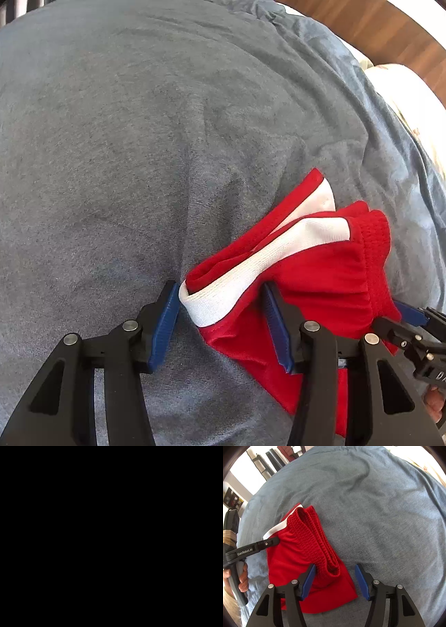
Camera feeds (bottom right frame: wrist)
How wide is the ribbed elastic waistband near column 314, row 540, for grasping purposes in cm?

~4.0 cm

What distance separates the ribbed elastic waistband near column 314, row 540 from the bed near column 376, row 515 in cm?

~10.3 cm

